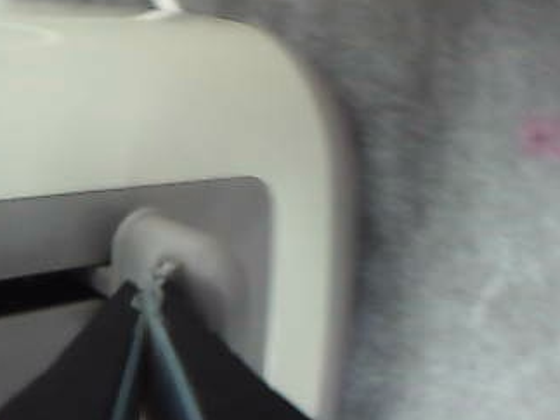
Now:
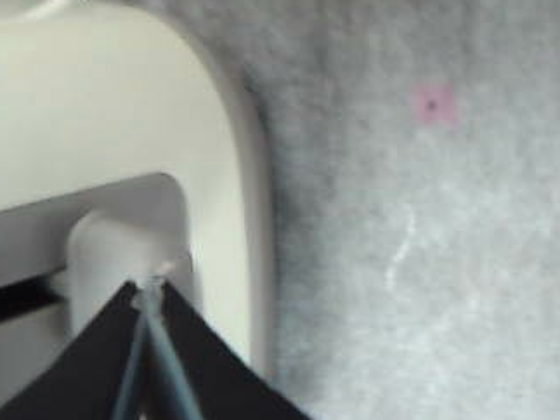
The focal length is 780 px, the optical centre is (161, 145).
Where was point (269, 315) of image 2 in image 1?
[345, 340]
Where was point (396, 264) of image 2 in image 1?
[484, 300]
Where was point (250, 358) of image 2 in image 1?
[322, 380]
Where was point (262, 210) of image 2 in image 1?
[349, 231]
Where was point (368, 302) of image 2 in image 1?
[450, 338]
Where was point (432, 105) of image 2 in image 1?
[540, 136]
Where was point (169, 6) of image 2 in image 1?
[269, 26]
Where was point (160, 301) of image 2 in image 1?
on the gripper
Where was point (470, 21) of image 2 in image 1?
out of view
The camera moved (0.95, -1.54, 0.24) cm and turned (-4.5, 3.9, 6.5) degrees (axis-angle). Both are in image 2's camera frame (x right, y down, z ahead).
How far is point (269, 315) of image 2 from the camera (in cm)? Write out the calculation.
Same point in image 1: (345, 340)
Lens distortion: small
Without the rotation = (345, 340) rotated by (4.5, -3.9, -6.5) degrees = (304, 256)
Shift in y = 256 - 315 = -59 px
Pixels from centre = 256 - 145 = 111 px
Depth = (focal length × move down - pixels from centre × move ahead) / shift = (780 × (-1.54) - 111 × 0.24) / (-59) = (-1201.2 - 26.64) / (-59) = -1227.84 / (-59) = 20.8 cm
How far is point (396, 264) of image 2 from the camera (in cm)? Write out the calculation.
Same point in image 1: (484, 300)
Lens distortion: small
Without the rotation = (484, 300) rotated by (4.5, -3.9, -6.5) degrees = (432, 201)
Shift in y = 201 - 264 = -63 px
Pixels from centre = 201 - 145 = 56 px
Depth = (focal length × move down - pixels from centre × move ahead) / shift = (780 × (-1.54) - 56 × 0.24) / (-63) = (-1201.2 - 13.44) / (-63) = -1214.64 / (-63) = 19.3 cm
